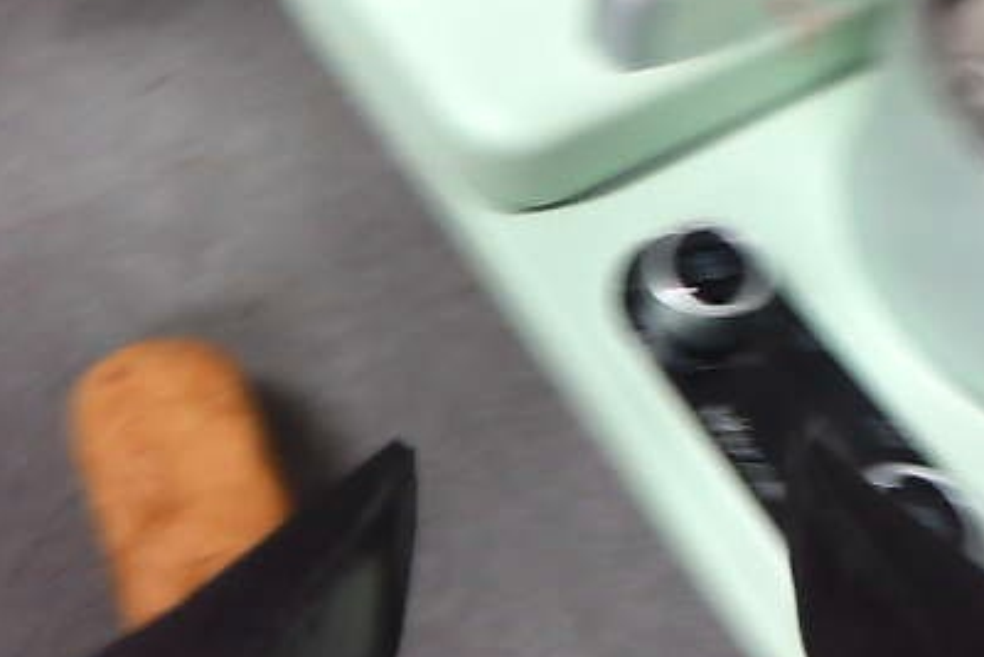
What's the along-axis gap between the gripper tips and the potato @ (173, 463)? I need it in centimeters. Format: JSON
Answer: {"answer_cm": 14.5}
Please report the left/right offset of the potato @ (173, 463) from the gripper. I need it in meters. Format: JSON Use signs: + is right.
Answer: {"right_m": -0.112}
